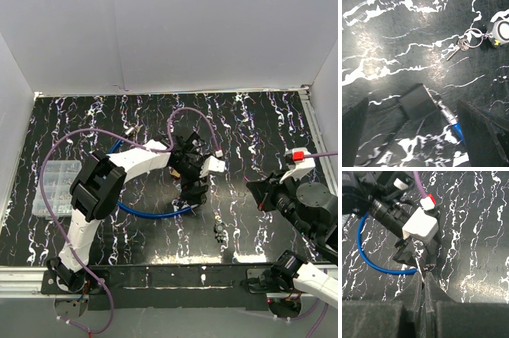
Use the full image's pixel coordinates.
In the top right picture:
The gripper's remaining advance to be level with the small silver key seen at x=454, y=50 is 63 millimeters.
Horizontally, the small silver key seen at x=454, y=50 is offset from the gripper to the right.
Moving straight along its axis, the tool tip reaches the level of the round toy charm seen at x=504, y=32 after 68 millimeters.
